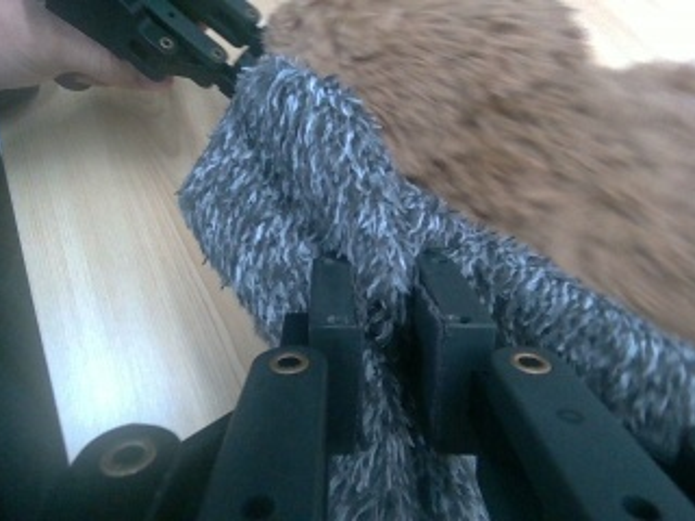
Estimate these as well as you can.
From where the picture was taken, the surface at (289, 281) is about 110 mm away.
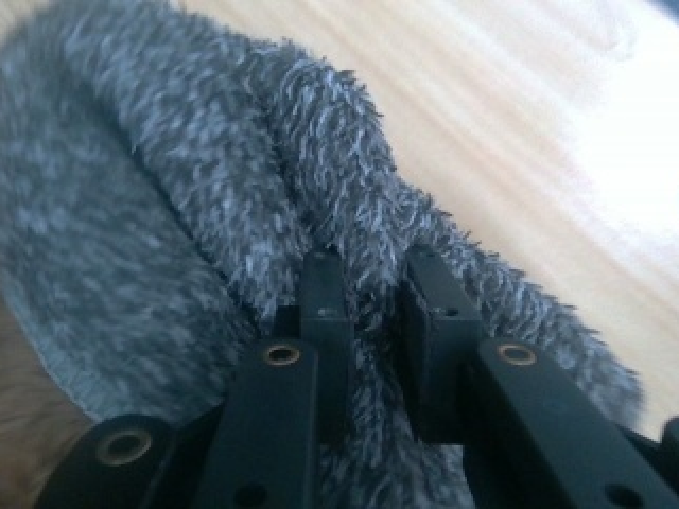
From where the picture was taken, the surface at (24, 66) is about 152 mm away.
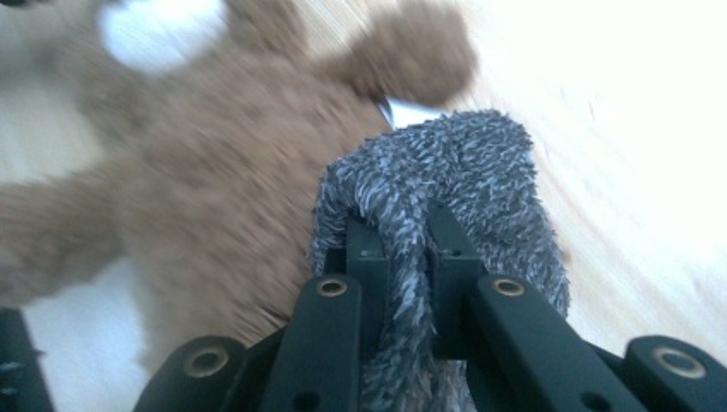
From where the picture was taken, the white tag seen at (410, 110) is about 256 mm away.
